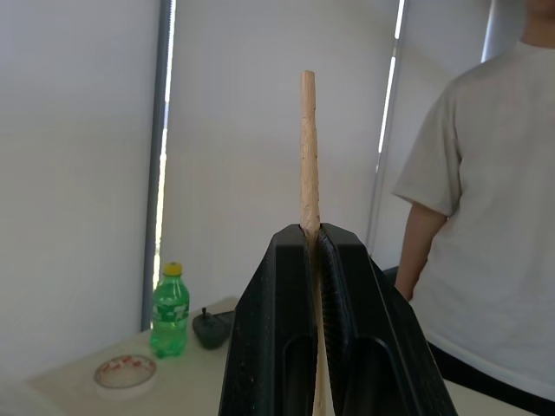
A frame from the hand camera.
Prompt: Depth reading at the person at (485, 224) in cm? A rough figure will do. Spell it out.
Response: Seventy centimetres

Prompt: Determine whether the spot at (153, 94) is located at a distance greater than 38 centimetres from the camera. Reply YES or NO.
Response: YES

Prompt: how far away is the spot at (310, 217) from the camera in this shot
(Unit: cm) A rough figure will do. Spell it out.
Response: Ten centimetres

Prompt: is the camera less than 30 centimetres away from the spot at (518, 124)
Reply YES or NO.
Response: NO

Prompt: How far into the scene is the spot at (422, 283), counting from the camera in cm? A rough figure will do. Spell it out.
Response: Eighty-two centimetres

Prompt: What is the depth value of the spot at (148, 48) in cm? A rough figure will do. Spell it out.
Response: Seventy-four centimetres

Prompt: Straight-line distance, the person at (485, 224) to the spot at (310, 217) in cm? A rough figure will do. Spell it out.
Response: Seventy-three centimetres

